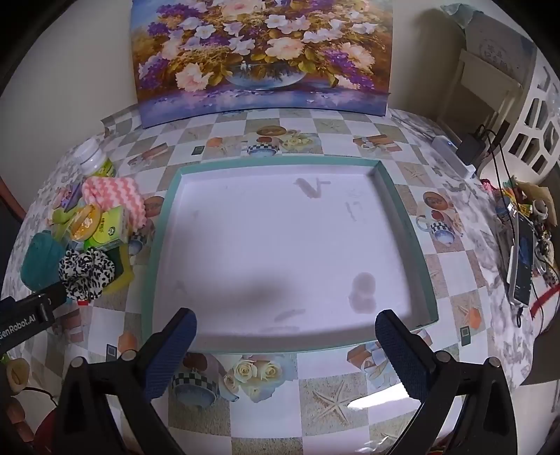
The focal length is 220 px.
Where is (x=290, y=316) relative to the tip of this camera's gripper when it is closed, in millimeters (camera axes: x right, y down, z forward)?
(6, 32, 73)

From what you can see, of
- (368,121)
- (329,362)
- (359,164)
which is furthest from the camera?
(368,121)

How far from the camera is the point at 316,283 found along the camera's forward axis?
0.718 ft

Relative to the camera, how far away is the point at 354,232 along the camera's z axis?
0.818 ft

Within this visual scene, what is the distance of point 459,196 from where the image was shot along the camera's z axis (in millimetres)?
296

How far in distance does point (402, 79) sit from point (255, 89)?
40.4 centimetres

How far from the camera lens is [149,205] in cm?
27.3

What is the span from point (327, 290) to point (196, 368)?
0.157 m

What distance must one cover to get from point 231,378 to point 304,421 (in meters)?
0.082

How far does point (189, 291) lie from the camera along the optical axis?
0.213 m

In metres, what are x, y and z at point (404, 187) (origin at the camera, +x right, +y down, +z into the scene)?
(0.191, -0.094, 0.295)

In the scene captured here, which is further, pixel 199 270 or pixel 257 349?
pixel 199 270

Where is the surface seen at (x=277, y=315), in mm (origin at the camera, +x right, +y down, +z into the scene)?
(-7, 67, 203)

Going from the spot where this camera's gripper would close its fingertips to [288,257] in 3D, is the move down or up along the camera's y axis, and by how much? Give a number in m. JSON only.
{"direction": "up", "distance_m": 0.025}

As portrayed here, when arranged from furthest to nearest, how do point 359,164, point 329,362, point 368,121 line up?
point 368,121, point 359,164, point 329,362

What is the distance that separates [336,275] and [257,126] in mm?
312

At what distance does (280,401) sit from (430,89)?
2.560ft

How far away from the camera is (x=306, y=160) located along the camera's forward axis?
0.919 feet

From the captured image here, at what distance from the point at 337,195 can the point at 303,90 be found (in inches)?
11.29

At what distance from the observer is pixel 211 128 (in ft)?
1.195

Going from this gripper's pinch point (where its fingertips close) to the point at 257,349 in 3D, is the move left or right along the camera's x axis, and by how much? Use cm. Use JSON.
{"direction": "left", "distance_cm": 2.6}

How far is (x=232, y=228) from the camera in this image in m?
0.250

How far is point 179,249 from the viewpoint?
0.235 m

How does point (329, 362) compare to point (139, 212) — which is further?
point (139, 212)

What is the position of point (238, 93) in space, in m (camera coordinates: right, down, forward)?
(-0.099, -0.331, 0.373)

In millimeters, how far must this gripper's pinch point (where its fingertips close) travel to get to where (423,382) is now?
91

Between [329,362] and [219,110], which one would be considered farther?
[219,110]
